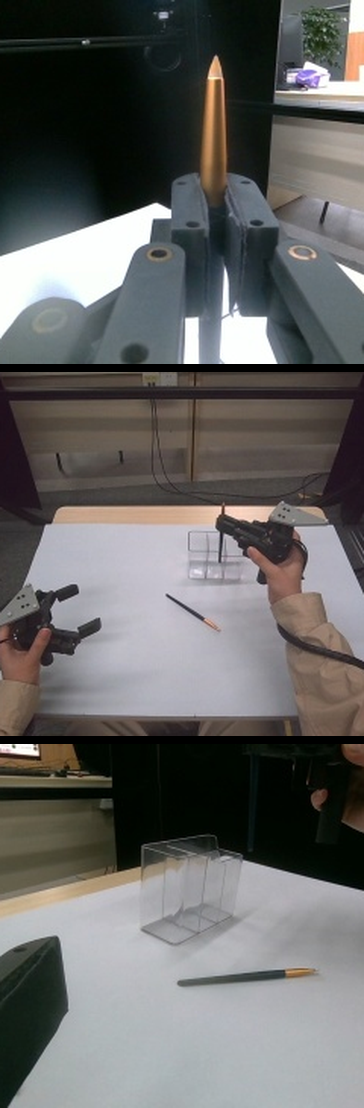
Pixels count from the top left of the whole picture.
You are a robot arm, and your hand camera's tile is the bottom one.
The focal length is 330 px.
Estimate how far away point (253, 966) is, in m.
0.346
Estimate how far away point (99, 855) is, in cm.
184.6
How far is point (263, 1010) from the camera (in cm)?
28.4
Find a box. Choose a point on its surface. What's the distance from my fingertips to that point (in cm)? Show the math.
Where the fingertips would meet: at (219, 948), depth ≈ 11.4 cm
Box: at (193, 888), depth ≈ 35.5 cm
Ahead = object depth − fingertip depth = 35.5 − 11.4 = 24.1 cm
Right of the fingertips ≈ -0.8 cm
Down from the fingertips ≈ -4.8 cm
Straight-line distance = √(ahead² + right² + down²) = √(24.1² + (-0.8)² + (-4.8)²) = 24.6 cm
